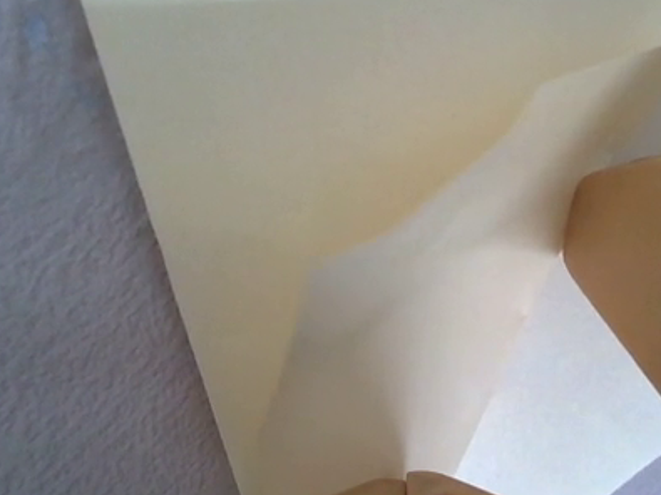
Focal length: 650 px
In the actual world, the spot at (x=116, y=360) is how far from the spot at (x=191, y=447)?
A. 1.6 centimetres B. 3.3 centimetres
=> A.
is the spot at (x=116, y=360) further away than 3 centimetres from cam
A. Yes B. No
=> A.
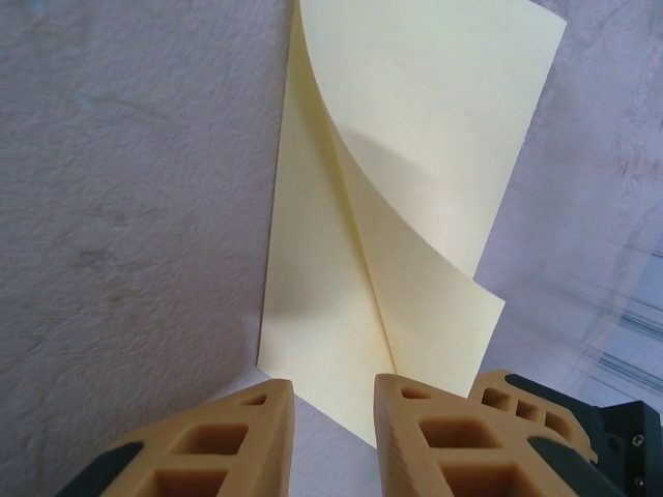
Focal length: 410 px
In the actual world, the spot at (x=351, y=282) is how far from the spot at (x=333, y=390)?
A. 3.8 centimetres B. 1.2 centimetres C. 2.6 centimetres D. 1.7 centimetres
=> A.
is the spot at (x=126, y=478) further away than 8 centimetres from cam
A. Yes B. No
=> B.
